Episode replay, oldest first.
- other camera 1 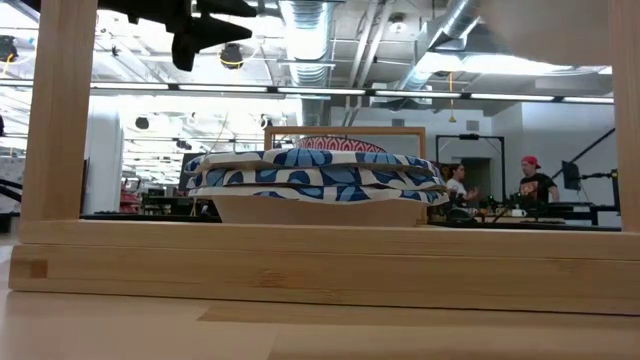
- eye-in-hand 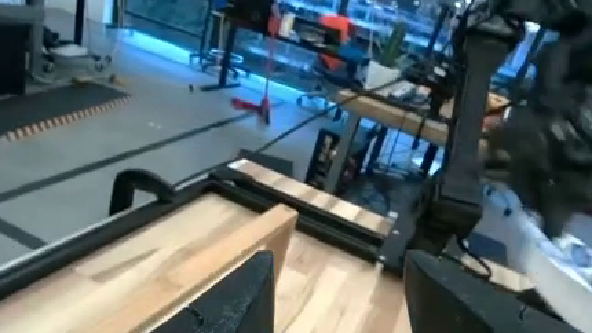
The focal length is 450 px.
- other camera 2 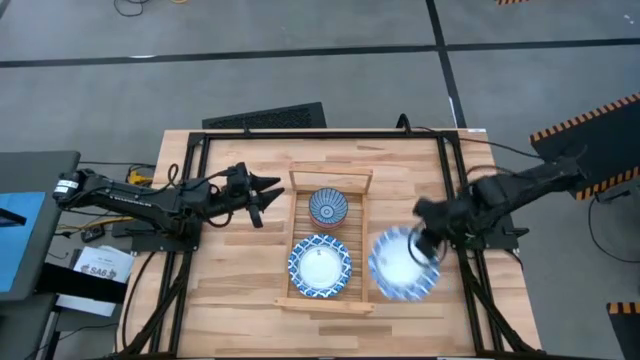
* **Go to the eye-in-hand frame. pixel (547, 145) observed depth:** 1.5 ft
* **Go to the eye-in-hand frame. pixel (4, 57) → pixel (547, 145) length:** 11.6 ft
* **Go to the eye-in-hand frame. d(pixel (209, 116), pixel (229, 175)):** 10.9 ft
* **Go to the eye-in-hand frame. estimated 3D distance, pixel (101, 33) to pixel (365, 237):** 18.1 ft
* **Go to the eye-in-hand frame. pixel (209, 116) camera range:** 13.3 ft
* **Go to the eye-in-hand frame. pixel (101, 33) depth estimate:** 17.7 ft
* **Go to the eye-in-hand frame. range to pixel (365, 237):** 2.4 ft
